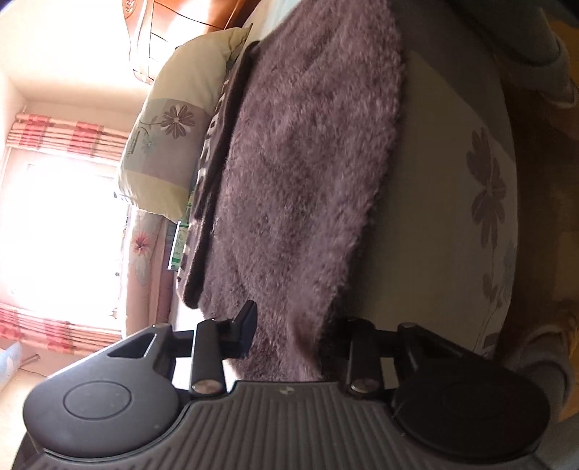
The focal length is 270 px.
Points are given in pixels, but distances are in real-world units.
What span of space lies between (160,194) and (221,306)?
0.543m

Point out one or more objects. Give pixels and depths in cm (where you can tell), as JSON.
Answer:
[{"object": "floral bedsheet", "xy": [481, 203]}, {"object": "bed", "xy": [445, 203]}, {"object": "pillow", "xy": [170, 145], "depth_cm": 65.8}, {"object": "fuzzy mauve-brown knitted garment", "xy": [300, 174], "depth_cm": 17.5}]

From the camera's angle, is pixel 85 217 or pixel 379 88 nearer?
pixel 379 88

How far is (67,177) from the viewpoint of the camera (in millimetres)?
1967

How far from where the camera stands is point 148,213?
0.840 m

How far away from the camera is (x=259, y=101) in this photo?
289 millimetres

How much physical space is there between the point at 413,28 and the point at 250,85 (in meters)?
0.285

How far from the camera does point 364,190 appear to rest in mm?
121

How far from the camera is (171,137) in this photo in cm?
65.6

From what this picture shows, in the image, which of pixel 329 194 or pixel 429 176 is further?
pixel 329 194

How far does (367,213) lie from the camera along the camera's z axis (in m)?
0.116

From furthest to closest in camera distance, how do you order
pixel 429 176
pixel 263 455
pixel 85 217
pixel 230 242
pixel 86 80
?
pixel 85 217
pixel 86 80
pixel 230 242
pixel 429 176
pixel 263 455

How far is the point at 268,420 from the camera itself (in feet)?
0.159

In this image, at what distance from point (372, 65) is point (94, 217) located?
2828 mm

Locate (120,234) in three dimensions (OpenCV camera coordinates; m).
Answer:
(-1.636, -0.093, 2.300)

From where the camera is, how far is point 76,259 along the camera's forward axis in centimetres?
209.4

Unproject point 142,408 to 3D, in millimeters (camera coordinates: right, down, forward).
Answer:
(-33, 38, 47)

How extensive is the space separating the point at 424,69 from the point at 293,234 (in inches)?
5.13
